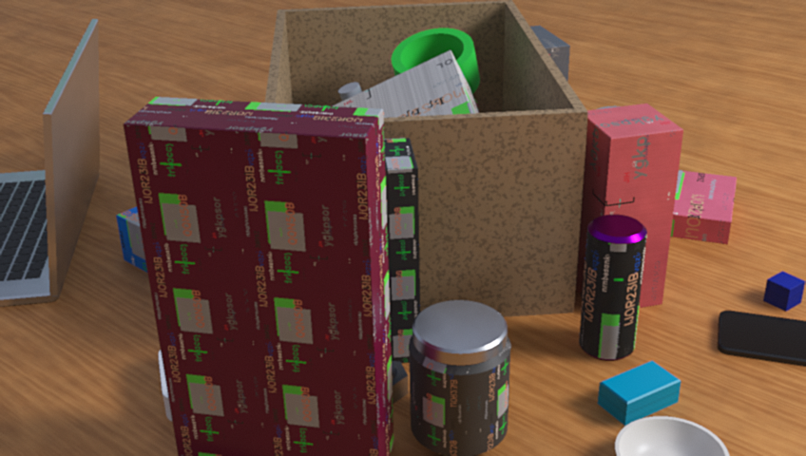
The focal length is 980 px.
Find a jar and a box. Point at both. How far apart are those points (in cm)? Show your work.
Jar: at (459, 378), depth: about 76.7 cm
Box: at (267, 274), depth: about 71.0 cm
Difference in the image plane: about 16.6 cm
Depth difference = 76.7 - 71.0 = 5.7 cm
Distance = sqrt(difference in the image plane^2 + depth difference^2) = sqrt(16.6^2 + 5.7^2) = 17.6 cm
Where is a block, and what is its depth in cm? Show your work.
Pixel: (639, 392)
Edges: (603, 408), (674, 376)
Size in pixels = sqrt((674 - 603)^2 + (408 - 376)^2) = 78 px
Actual size: about 6.9 cm
Distance = focal length * actual size / size in pixels = 980 * 6.9 / 78 = 86.7 cm
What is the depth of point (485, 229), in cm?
94.9
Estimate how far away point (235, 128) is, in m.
0.662
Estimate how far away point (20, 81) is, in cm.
168.6
